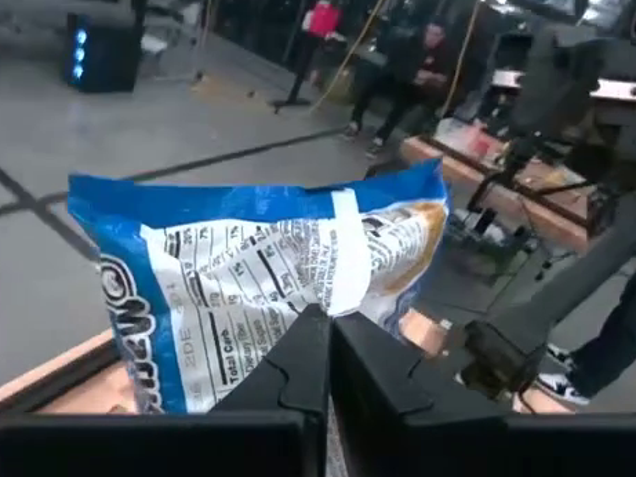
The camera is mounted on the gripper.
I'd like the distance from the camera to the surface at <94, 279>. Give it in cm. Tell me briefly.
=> The camera is separated from the surface at <94, 279> by 172.7 cm.
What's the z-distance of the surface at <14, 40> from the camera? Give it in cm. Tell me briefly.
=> The range from the camera to the surface at <14, 40> is 326.3 cm.
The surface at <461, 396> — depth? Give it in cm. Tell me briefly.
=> In camera coordinates, the surface at <461, 396> has a depth of 6.3 cm.
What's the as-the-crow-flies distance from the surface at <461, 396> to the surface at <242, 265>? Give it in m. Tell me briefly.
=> The surface at <461, 396> and the surface at <242, 265> sit about 0.071 m from each other.
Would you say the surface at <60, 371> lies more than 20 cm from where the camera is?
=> Yes.
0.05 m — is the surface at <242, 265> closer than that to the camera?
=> No.
